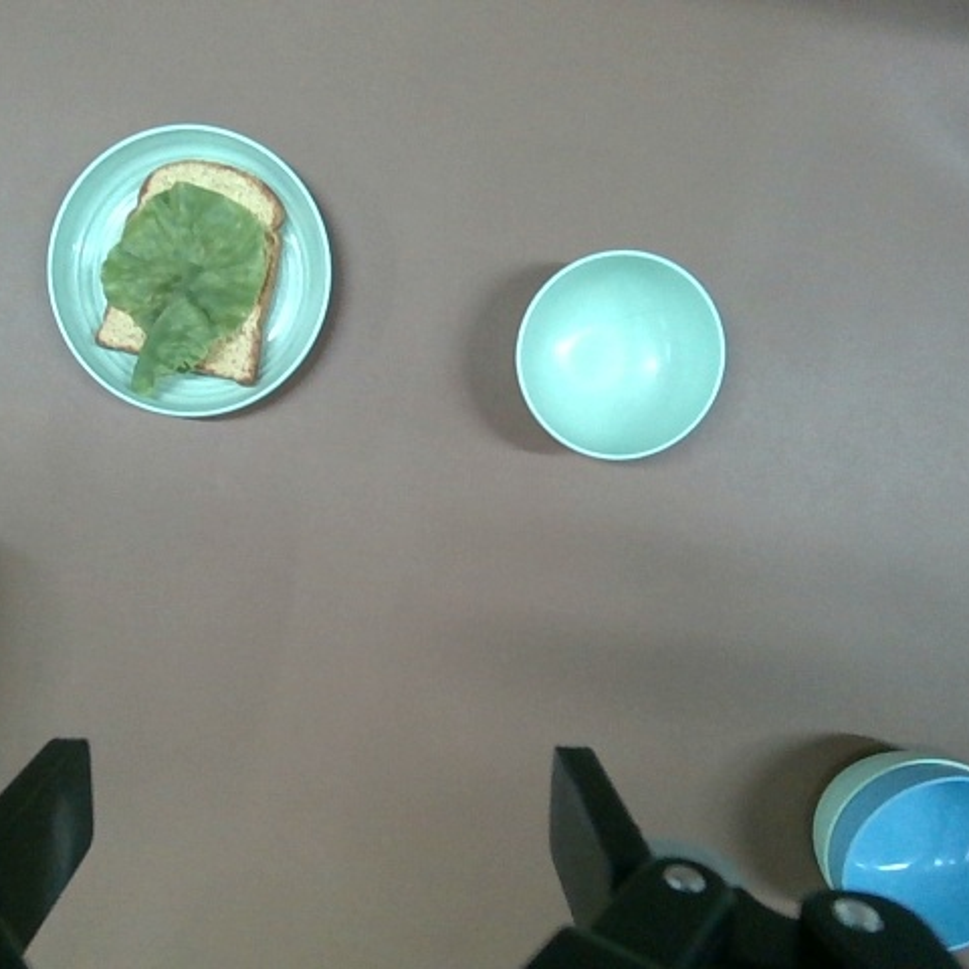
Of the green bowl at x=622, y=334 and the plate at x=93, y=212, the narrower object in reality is the green bowl.
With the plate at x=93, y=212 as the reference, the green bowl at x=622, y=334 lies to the right in the picture.
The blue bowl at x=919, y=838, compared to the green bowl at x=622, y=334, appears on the right side in the image.
